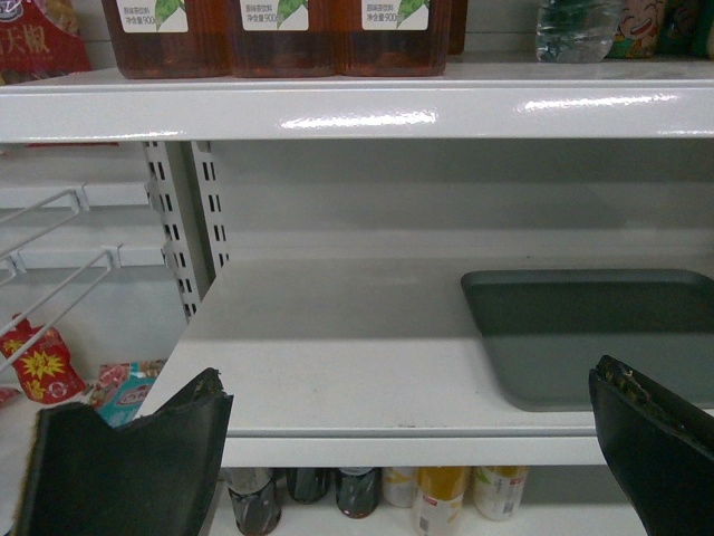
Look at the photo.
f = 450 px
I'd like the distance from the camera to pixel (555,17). 37.0 cm
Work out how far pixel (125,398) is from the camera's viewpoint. 69.4 cm
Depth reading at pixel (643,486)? 8.7 cm
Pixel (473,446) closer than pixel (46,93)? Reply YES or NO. NO
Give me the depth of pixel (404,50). 28.0 cm
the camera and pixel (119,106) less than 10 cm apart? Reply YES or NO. NO
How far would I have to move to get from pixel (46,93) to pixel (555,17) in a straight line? 37.0 cm
